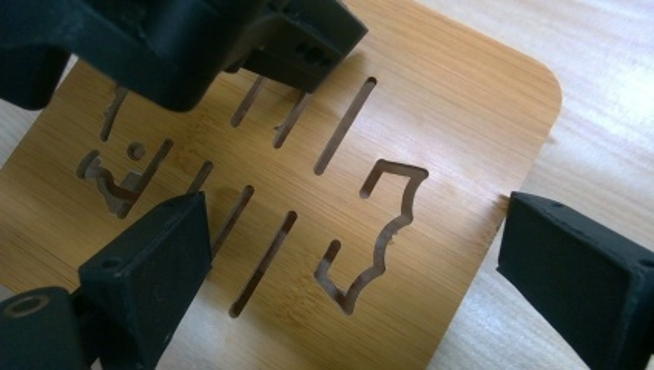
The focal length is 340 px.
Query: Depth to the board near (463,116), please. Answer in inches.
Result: 3.6 inches
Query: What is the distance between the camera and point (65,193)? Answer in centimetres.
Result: 10.0 centimetres
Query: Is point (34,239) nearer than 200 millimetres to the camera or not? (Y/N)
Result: Y
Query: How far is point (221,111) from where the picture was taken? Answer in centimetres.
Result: 9.9 centimetres
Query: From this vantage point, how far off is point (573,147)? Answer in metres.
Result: 0.136 metres
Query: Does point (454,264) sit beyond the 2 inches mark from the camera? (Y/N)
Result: Y
